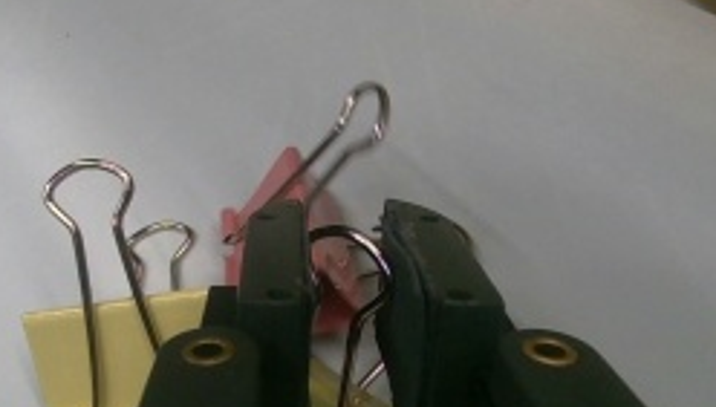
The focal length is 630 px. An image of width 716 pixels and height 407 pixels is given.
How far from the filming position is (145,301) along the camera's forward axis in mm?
120

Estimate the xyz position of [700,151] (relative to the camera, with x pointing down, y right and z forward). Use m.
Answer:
(-0.012, 0.081, 0.159)

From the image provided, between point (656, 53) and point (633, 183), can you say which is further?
point (656, 53)

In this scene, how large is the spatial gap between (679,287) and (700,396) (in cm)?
2.4

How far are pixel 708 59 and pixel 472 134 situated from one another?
66 millimetres

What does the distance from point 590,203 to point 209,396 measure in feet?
0.38

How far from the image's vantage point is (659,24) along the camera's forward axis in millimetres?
188

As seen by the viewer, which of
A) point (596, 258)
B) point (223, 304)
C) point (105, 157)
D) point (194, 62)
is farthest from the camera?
point (194, 62)

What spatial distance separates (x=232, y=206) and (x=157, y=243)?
22mm

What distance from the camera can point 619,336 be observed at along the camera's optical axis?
13.2cm

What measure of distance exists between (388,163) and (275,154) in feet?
0.10

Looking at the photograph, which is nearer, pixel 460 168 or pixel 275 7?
pixel 460 168

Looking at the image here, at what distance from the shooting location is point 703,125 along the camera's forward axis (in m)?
0.16

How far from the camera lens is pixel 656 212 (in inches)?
5.90

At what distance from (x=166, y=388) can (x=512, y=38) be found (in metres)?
0.16

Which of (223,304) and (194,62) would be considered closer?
(223,304)

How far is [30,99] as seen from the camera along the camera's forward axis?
0.652 feet

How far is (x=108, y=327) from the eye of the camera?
121 mm

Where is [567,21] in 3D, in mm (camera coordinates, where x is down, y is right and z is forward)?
(-53, 60, 193)

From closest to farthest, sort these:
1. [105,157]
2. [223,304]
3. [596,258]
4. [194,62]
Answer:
[223,304]
[596,258]
[105,157]
[194,62]

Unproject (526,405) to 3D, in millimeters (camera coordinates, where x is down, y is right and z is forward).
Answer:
(21, 17, 66)

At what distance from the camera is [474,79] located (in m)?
0.18

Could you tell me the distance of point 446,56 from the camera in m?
0.19
